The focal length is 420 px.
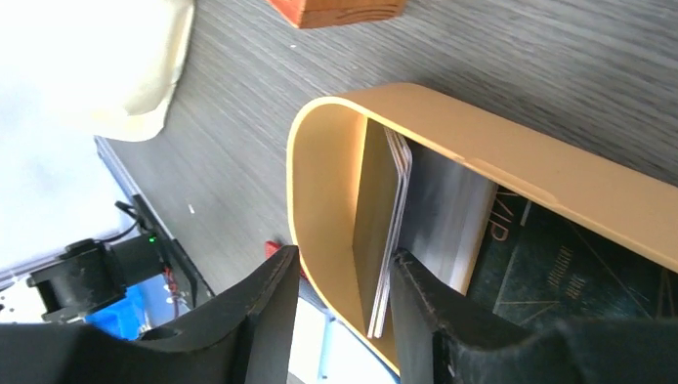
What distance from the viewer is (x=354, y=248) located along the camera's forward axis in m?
0.201

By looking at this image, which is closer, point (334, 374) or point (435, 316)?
point (435, 316)

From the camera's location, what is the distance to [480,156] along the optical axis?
0.108 metres

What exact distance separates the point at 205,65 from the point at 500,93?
241 mm

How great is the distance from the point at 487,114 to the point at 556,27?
3.1cm

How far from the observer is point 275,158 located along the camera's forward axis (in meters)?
0.279

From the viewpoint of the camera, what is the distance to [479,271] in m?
0.146

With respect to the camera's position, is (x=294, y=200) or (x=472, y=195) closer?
(x=472, y=195)

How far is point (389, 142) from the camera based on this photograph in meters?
0.151

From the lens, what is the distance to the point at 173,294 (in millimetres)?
633

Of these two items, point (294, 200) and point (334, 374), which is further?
point (334, 374)

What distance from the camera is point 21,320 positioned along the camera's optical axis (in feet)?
1.657

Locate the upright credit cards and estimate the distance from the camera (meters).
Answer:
(383, 229), 0.158 meters

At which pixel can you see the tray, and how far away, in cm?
(547, 175), 10.3 cm

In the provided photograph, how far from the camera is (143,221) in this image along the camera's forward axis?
0.632m

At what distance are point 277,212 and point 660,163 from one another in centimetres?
23.0

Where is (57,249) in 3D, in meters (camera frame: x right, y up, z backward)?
(-0.565, -0.116, -0.854)

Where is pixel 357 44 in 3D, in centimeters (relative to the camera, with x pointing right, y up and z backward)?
(0.8, 6.5, -18.7)

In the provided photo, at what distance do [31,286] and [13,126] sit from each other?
12.39 inches
